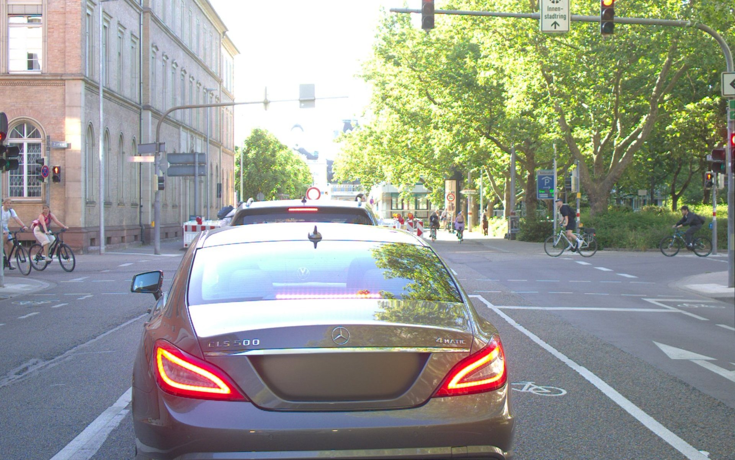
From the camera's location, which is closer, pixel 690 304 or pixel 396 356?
pixel 396 356

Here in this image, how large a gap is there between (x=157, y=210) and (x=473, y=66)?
18.7 metres

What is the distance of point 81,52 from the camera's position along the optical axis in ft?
145

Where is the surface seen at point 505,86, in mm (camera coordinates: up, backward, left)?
(6799, -64955, -6933)

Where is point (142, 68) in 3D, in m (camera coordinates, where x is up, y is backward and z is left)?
(6.42, -54.03, 9.16)

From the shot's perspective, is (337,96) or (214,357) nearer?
(214,357)

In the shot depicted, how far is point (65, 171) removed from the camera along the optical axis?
44.1m

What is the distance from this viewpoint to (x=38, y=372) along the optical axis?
12.8 m

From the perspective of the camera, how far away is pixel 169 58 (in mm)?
59548

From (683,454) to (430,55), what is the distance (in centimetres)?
6476

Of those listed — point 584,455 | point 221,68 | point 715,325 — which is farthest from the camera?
point 221,68

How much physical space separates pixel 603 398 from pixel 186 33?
55570mm

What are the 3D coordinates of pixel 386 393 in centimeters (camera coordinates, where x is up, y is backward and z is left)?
(-74, -579, -9)

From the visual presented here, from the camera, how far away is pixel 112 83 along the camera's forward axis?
146ft

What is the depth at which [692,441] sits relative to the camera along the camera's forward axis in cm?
886

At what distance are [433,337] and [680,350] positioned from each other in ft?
31.3

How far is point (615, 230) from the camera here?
5084cm

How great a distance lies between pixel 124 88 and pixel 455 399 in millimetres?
45579

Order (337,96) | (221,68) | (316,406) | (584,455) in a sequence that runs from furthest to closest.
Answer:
(221,68) > (337,96) > (584,455) > (316,406)

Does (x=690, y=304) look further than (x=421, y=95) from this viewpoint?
No

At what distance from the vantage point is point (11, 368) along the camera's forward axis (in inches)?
510

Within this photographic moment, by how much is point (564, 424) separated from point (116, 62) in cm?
4232

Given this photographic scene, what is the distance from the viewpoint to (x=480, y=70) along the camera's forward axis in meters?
64.9
